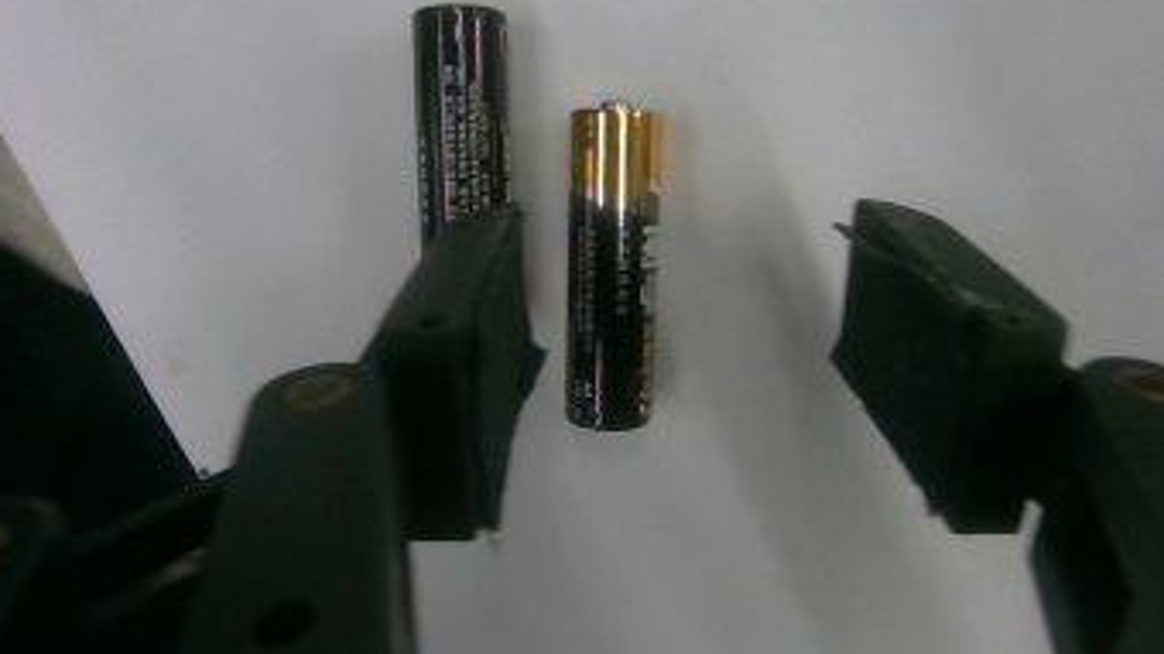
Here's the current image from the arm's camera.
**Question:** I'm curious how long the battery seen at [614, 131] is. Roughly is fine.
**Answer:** 5 cm.

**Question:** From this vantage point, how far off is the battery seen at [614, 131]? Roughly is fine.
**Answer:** 11 cm.

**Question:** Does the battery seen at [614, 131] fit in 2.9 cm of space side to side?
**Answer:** Yes.

